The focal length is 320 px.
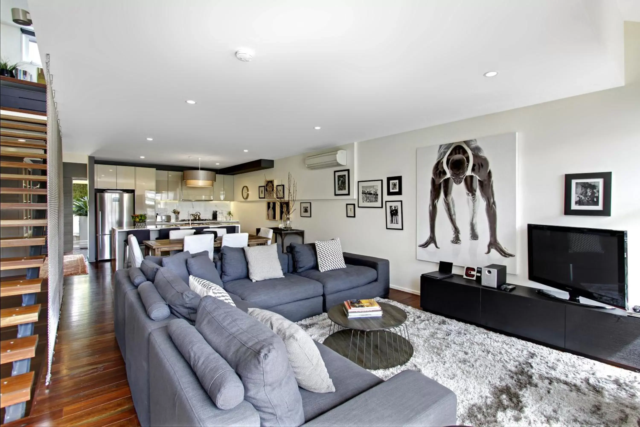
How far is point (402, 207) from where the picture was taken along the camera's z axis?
4.89 metres

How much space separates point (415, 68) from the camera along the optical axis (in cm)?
259

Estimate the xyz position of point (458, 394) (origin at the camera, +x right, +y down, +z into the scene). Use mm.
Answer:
(952, 1248, 2178)

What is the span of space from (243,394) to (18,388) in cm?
96

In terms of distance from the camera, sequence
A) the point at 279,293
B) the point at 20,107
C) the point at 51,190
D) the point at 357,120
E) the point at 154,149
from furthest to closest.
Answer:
the point at 154,149
the point at 357,120
the point at 279,293
the point at 51,190
the point at 20,107

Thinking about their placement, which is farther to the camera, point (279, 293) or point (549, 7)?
point (279, 293)

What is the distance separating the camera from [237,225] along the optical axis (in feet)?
24.1

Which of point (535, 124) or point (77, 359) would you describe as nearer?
point (77, 359)

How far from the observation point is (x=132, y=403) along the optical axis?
2.15m

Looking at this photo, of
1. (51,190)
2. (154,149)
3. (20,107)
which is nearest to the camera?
(20,107)

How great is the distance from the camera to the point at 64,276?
577 centimetres

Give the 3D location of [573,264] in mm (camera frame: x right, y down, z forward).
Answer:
(2383, 479, 2971)

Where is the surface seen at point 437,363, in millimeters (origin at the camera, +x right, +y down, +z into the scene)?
(964, 1236, 2602)

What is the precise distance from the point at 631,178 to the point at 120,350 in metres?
4.94

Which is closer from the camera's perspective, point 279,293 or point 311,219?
point 279,293

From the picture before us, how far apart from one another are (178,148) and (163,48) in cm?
415

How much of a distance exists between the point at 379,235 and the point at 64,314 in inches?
174

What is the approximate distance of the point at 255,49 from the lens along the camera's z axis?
2.26m

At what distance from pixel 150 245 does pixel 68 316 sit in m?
1.61

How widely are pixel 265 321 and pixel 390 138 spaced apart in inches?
160

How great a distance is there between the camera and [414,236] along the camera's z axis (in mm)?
4734

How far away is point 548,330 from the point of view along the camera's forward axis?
2.97m

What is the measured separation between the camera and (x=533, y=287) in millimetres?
3432
